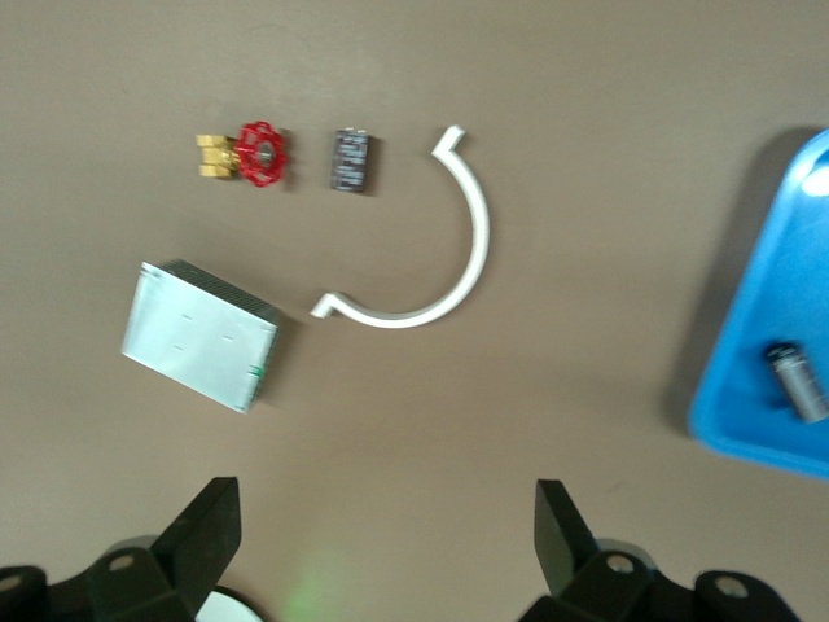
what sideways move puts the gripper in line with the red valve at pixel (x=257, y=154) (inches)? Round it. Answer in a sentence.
Measured left/right from the fingertips, the red valve at pixel (x=257, y=154) sits 5 in left.
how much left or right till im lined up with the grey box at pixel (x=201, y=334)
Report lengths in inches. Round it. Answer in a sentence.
For the fingers to line up with the grey box at pixel (x=201, y=334), the hand should shift 7 in left.
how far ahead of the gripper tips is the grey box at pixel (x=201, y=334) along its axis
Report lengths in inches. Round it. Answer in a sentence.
Only counting the approach direction, the grey box at pixel (x=201, y=334) is forward of the fingertip plane by 11 in.
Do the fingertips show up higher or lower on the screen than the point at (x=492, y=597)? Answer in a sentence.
In the picture, the fingertips appear higher than the point at (x=492, y=597).
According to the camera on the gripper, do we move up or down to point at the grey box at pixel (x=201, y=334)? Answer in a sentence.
The gripper, to aim squarely at the grey box at pixel (x=201, y=334), must move in the image up.
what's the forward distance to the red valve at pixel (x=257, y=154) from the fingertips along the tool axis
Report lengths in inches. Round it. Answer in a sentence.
The red valve at pixel (x=257, y=154) lies ahead of the gripper tips, along the gripper axis, by 10 in.
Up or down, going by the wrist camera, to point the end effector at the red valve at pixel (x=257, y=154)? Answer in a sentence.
To line up on the red valve at pixel (x=257, y=154), the camera view shows the gripper should go up.
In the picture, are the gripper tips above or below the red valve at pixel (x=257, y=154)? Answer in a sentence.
The gripper tips appear below the red valve at pixel (x=257, y=154) in the picture.
